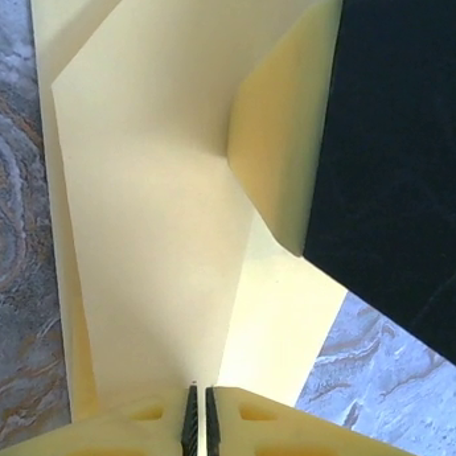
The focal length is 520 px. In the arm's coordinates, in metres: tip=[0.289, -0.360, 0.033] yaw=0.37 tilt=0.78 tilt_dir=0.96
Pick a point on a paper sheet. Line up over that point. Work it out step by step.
Paper sheet: at (180, 291)
Spot straight below the gripper: (151, 389)
Error right in the image ≈ 0.007 m
Error up in the image ≈ 0.020 m
Image right, in the arm's axes = (cos(yaw), sin(yaw)) = (cos(0.37), sin(0.37)) = (0.932, 0.362)
Image up, in the arm's axes = (-sin(yaw), cos(yaw)) = (-0.362, 0.932)
Move = error right × image right + error up × image up = 0.007 × (0.932, 0.362) + 0.020 × (-0.362, 0.932) = (-0.001, 0.021) m
New position = tip + move = (0.289, -0.360) + (-0.001, 0.021) = (0.288, -0.339) m
Length of the move = √((-0.001)² + 0.021²) = 0.021 m
Lined up before moving (within 0.02 m)? 0.021 ≥ 0.02, so no
